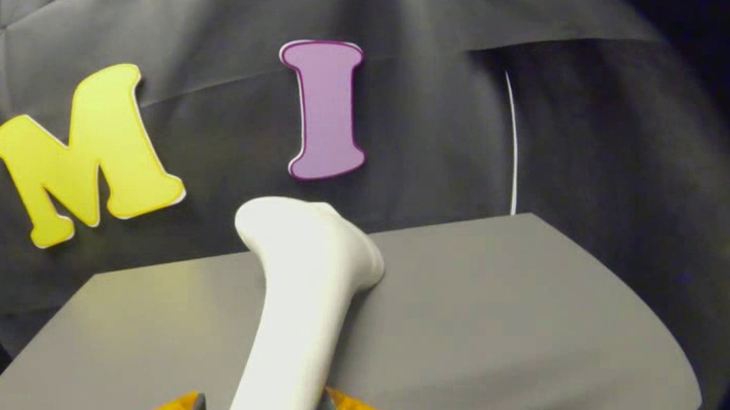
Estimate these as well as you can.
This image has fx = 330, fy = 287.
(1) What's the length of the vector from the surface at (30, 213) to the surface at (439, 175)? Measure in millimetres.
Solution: 783 mm
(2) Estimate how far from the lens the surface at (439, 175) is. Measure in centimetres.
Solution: 60.5 cm
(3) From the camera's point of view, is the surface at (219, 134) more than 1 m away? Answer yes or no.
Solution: No
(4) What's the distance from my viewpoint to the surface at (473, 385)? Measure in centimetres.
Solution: 13.8 cm
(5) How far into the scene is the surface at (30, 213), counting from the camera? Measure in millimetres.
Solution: 390 mm
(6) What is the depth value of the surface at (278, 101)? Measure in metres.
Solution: 0.504 m
